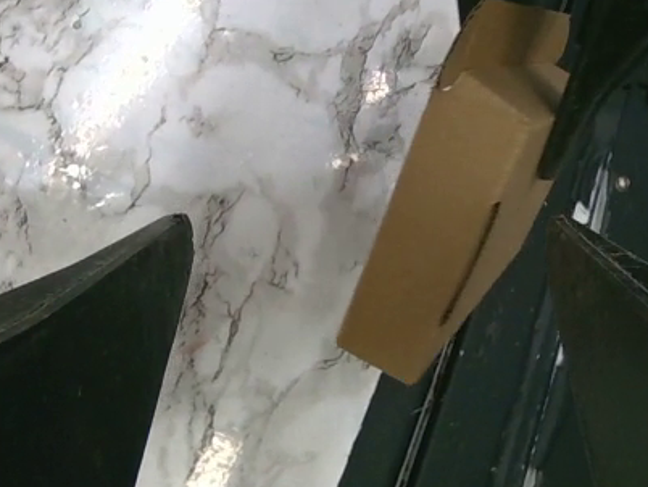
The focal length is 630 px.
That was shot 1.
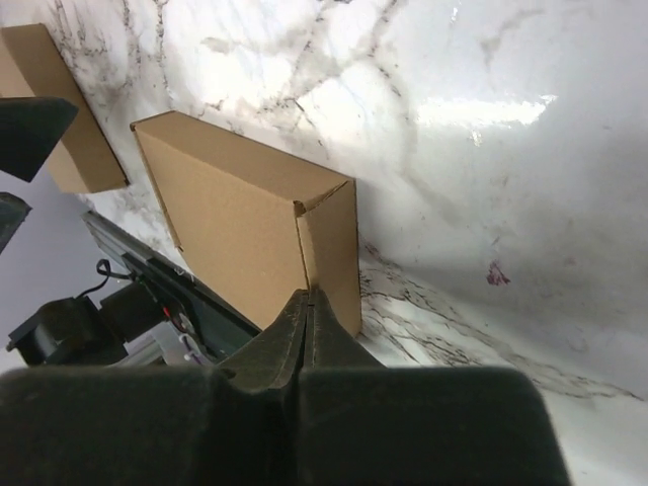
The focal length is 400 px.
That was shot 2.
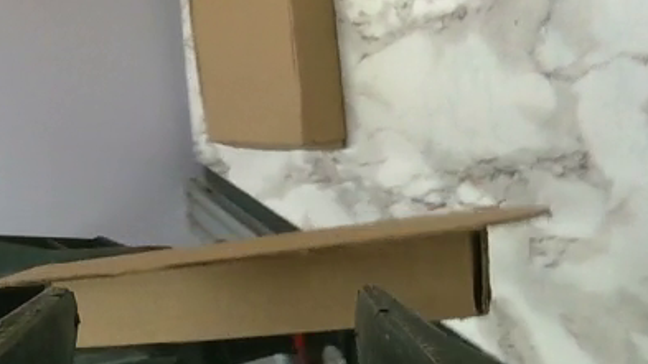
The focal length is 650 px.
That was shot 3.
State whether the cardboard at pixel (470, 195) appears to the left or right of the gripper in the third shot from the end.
Right.
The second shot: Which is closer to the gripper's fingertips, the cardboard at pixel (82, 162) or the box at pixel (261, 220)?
The box.
